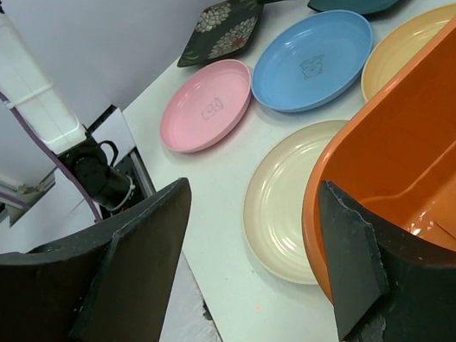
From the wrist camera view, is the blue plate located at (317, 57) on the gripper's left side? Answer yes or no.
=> no
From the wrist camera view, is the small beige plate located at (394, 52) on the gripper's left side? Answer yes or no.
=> no
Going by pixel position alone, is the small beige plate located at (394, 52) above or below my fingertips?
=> above
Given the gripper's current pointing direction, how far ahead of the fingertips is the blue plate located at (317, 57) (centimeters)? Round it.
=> 37cm
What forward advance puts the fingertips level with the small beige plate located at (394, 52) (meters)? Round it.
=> 0.30m
